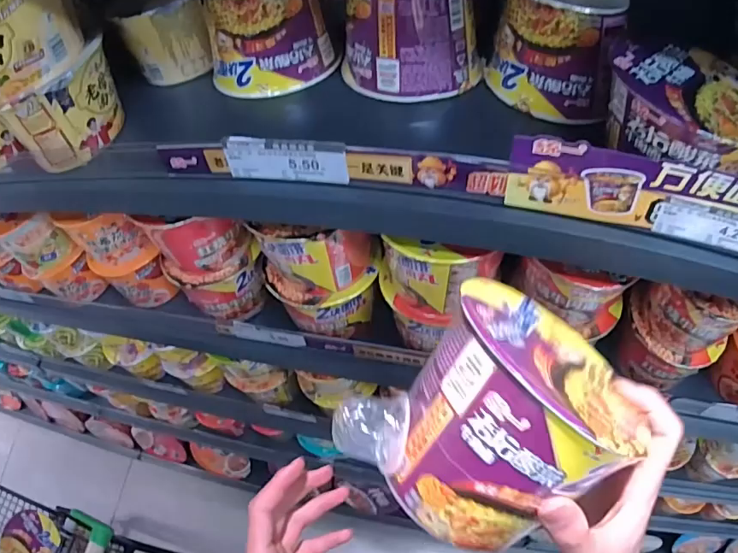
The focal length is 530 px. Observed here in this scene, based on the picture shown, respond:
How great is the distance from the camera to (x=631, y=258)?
0.422 metres

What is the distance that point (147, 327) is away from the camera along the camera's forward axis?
0.730 metres

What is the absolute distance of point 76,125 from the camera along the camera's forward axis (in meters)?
0.436

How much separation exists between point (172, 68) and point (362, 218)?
0.279 meters

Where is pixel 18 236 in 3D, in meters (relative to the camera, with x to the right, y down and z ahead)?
(-0.450, -0.072, 0.577)

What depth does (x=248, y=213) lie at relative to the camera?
1.576ft

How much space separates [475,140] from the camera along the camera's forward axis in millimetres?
497

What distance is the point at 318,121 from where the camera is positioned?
54.0 cm

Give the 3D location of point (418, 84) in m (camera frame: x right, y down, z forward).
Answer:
(0.044, -0.176, 0.459)

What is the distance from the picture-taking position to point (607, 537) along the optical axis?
10.20 inches

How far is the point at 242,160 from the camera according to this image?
409 mm

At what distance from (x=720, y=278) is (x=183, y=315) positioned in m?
0.659

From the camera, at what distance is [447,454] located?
25.7cm

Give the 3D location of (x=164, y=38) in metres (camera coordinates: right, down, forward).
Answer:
(-0.206, -0.254, 0.479)
